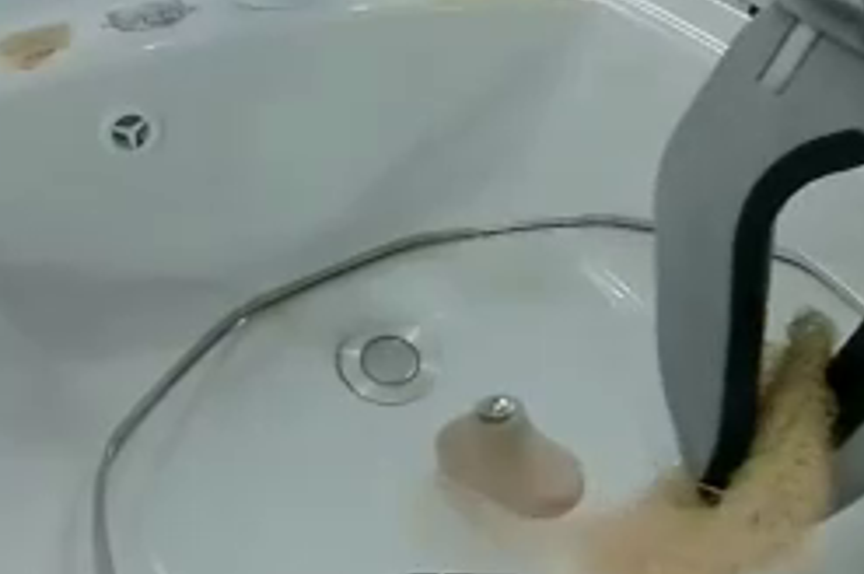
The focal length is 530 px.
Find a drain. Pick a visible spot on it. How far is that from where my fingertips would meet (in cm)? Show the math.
Where the fingertips would meet: pixel (470, 567), depth ≈ 11.0 cm
Drain: pixel (383, 365), depth ≈ 30.4 cm
Forward = object depth - fingertip depth = 30.4 - 11.0 = 19.4 cm
Right of the fingertips ≈ -3.7 cm
Down from the fingertips ≈ -3.0 cm
Straight-line distance = sqrt(forward^2 + right^2 + down^2) = sqrt(19.4^2 + (-3.7)^2 + (-3.0)^2) = 20.0 cm
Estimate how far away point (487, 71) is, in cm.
30.3
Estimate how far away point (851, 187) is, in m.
0.226
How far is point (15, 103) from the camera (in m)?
0.174
